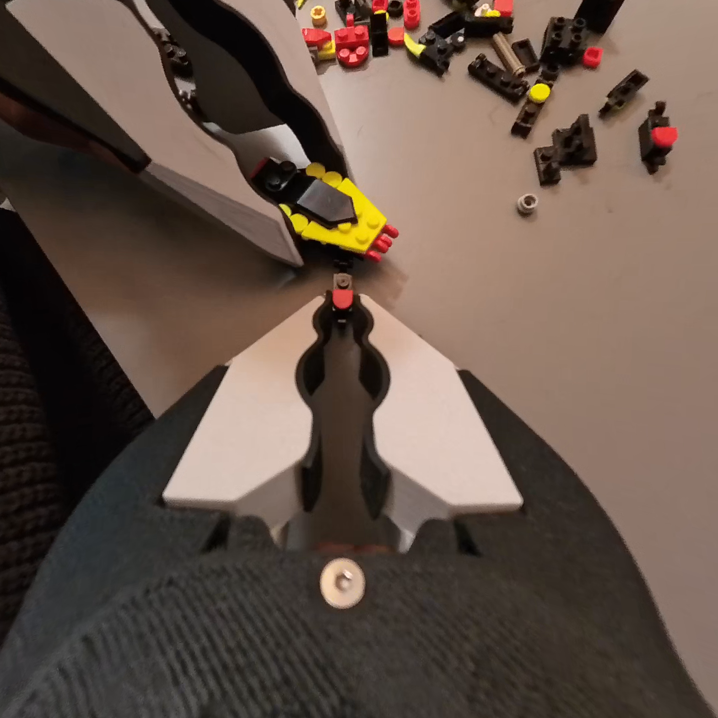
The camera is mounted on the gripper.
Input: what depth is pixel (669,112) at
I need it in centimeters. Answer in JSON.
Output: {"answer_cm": 15.8}
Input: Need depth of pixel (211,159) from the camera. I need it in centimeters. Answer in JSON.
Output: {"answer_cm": 10.7}
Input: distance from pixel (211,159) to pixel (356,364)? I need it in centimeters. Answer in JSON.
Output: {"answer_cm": 9.0}
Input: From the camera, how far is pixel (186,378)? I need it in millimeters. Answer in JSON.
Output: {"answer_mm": 155}
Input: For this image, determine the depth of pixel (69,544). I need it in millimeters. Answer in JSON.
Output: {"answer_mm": 59}
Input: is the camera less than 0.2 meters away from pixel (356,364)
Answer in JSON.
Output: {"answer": true}
